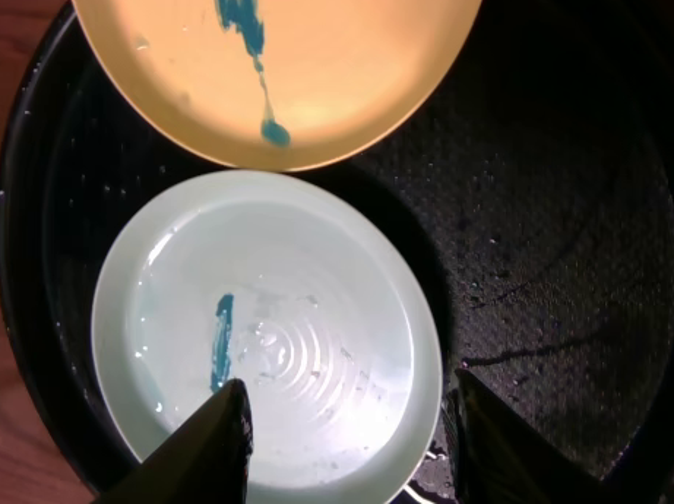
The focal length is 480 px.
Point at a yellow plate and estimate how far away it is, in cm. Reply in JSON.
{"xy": [341, 51], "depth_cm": 20.8}
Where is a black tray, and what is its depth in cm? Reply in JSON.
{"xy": [575, 197], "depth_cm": 19.9}
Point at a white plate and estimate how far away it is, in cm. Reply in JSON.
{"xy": [310, 342], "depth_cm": 23.8}
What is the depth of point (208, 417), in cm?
7.8
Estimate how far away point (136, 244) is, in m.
0.250
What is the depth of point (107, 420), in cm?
28.2
